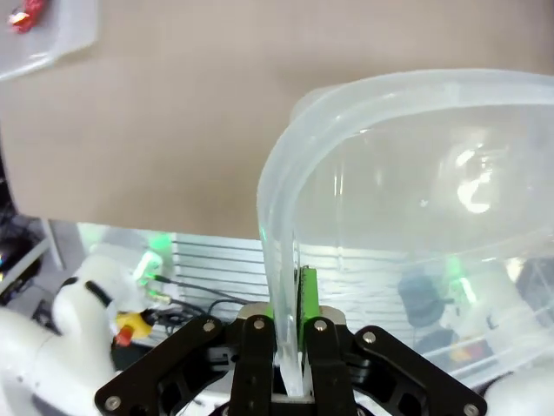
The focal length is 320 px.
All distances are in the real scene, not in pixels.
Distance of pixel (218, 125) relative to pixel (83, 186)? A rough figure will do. 25 cm
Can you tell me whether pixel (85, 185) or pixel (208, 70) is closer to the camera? Pixel (208, 70)
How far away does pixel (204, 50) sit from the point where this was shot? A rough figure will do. 34 cm
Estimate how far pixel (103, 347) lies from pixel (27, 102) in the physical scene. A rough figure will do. 42 cm
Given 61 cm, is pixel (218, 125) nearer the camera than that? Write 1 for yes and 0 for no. 1
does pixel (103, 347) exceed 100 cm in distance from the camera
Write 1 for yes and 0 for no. 0
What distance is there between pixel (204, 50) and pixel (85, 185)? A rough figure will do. 28 cm
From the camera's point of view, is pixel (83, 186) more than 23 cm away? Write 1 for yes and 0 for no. 1
